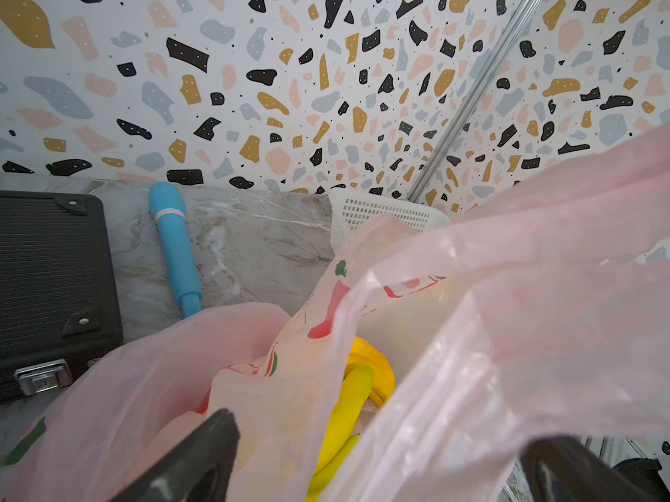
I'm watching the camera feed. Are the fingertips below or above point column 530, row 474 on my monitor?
above
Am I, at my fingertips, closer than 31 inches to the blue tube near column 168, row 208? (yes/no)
yes
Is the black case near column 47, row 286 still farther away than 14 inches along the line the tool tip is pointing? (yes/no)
no
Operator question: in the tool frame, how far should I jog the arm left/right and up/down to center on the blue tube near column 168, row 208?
11.8 inches left, then 1.2 inches down
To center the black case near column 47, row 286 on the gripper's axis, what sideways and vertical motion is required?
11.9 inches left, then 1.9 inches down
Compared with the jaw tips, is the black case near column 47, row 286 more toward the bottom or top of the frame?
top
